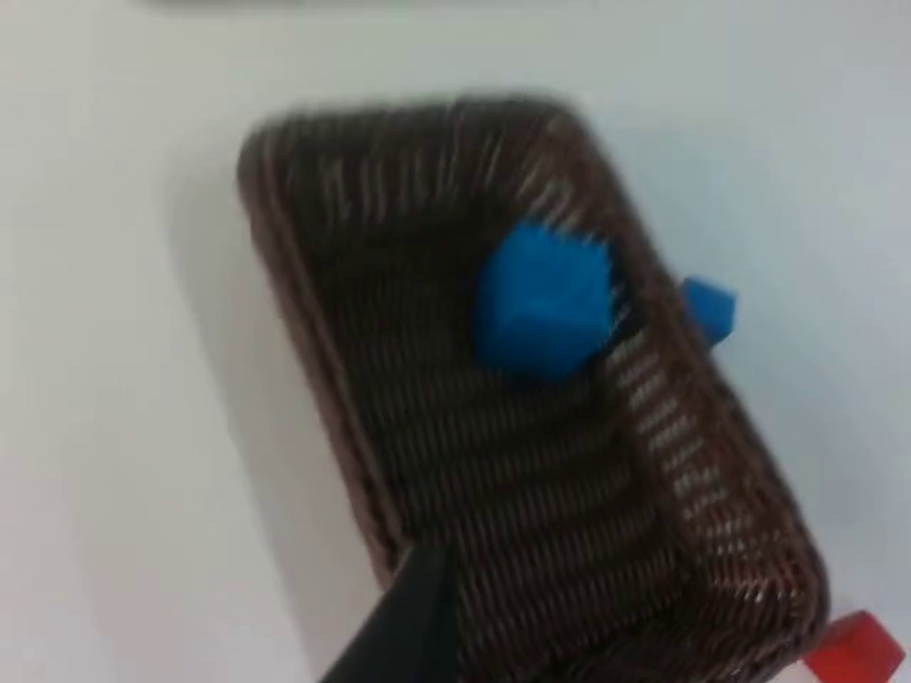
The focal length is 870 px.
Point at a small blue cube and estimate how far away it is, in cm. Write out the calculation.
Location: (543, 312)
Opposite edges: (526, 376), (562, 235)
Size in the image = sqrt((562 - 526)**2 + (376 - 235)**2) = 146 px
True size ~ 7.2 cm
Depth = focal length * true size / size in the image = 870 * 7.2 / 146 = 42.9 cm
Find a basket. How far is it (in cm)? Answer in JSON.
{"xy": [612, 508], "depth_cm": 42.5}
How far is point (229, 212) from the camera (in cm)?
44.4
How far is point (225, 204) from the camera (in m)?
0.45
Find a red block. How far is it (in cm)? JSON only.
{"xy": [859, 653], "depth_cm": 41.2}
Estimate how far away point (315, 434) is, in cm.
40.7
